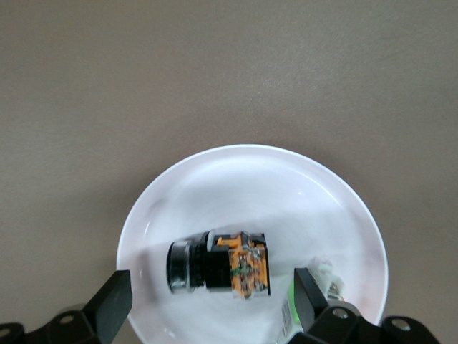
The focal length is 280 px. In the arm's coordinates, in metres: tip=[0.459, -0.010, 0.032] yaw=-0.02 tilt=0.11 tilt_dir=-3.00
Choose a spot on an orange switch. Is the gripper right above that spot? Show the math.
Orange switch: pixel (219, 263)
Spot straight below the gripper: (217, 258)
Offset right in the image ≈ 0.001 m
Offset up in the image ≈ -0.004 m
Image right, in the arm's axes = (cos(yaw), sin(yaw)) = (cos(-0.02), sin(-0.02)) = (1.000, -0.020)
Image up, in the arm's axes = (-sin(yaw), cos(yaw)) = (0.020, 1.000)
Move = offset right × image right + offset up × image up = 0.001 × (1.000, -0.020) + (-0.004) × (0.020, 1.000) = (0.001, -0.004) m
New position = tip + move = (0.459, -0.010) + (0.001, -0.004) = (0.460, -0.014) m
Length of the move = √(0.001² + (-0.004)²) = 0.004 m
Lined up (within 0.02 m)? 0.004 < 0.02, so yes
